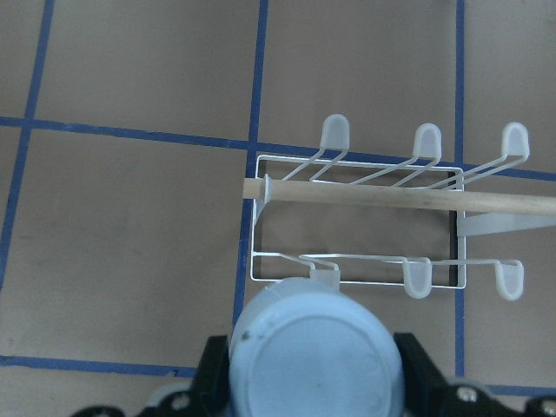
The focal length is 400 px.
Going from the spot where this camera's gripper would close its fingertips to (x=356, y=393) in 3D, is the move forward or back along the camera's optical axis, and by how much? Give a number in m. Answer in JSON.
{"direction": "back", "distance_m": 0.027}

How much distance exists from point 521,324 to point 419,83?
291 millimetres

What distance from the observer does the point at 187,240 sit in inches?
16.54

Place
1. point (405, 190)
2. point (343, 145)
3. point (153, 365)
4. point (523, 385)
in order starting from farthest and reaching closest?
point (523, 385)
point (153, 365)
point (343, 145)
point (405, 190)

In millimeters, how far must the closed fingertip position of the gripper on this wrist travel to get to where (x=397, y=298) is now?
296

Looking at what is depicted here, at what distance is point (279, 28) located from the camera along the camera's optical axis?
462 millimetres

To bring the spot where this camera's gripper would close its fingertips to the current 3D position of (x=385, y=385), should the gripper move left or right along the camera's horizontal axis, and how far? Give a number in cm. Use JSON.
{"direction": "right", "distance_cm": 2.3}

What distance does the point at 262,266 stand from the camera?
1.385 feet

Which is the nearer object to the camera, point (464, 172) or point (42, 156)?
point (42, 156)

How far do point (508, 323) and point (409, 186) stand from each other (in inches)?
7.19

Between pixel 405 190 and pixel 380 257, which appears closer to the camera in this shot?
pixel 405 190

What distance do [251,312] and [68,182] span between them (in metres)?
0.347

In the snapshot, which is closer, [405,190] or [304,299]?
[304,299]

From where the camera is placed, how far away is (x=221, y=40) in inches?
17.88

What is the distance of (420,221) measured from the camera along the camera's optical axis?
1.457 ft

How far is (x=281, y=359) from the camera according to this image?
0.133m

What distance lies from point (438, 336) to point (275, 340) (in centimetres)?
35.3

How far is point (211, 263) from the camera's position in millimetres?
419

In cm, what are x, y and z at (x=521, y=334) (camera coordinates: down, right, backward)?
(13.6, 26.2, -43.7)

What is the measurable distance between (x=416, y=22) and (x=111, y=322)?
47.6cm

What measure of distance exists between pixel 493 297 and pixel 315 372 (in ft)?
1.249

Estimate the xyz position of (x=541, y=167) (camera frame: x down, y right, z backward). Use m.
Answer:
(-0.048, 0.303, -0.466)

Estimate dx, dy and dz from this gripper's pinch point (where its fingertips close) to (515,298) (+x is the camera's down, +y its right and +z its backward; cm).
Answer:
(0.4, 15.1, -11.8)

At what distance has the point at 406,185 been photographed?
1.473 ft

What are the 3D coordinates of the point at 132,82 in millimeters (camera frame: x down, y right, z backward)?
(-136, -160, -439)

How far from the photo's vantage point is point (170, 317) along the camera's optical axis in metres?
0.408

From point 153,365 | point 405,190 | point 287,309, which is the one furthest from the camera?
point 153,365
